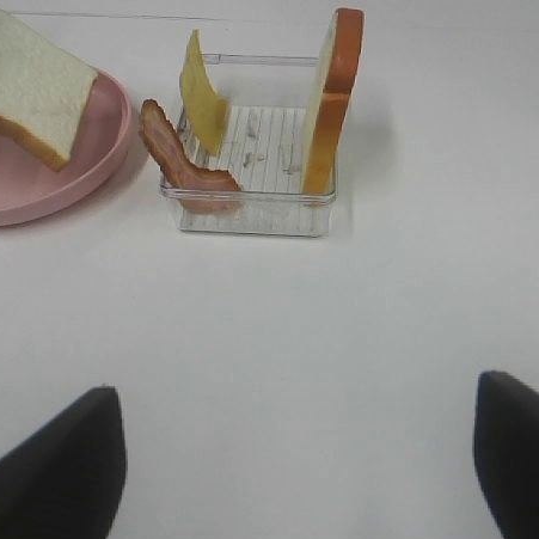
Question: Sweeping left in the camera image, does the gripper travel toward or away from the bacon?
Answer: toward

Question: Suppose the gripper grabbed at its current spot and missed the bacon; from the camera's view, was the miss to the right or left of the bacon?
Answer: right

